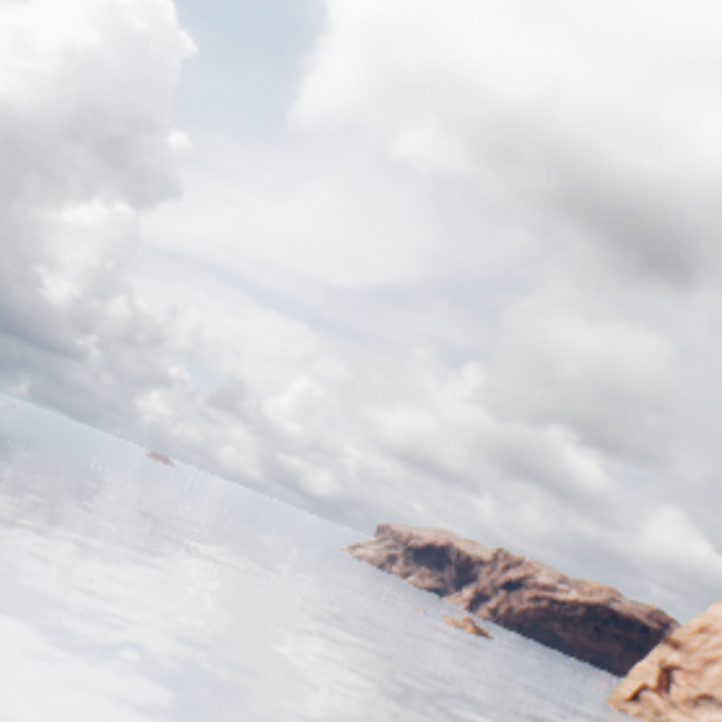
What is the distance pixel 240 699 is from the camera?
45920mm

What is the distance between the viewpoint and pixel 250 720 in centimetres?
4303

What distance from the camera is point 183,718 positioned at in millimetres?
38875

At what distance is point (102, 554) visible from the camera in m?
72.5

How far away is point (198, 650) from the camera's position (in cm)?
5293

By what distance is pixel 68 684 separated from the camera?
36.5 meters

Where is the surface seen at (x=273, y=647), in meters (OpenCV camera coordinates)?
(-7.22, 21.55, 63.56)

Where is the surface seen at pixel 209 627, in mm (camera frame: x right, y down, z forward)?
(-11754, 19554, 61218)

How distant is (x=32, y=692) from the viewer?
33.7 metres

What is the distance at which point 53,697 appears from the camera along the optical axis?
3415 cm

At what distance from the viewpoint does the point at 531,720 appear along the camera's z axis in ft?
261

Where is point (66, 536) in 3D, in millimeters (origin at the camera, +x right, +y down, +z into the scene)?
(-27724, 16234, 74187)

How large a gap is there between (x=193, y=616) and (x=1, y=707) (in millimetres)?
32438
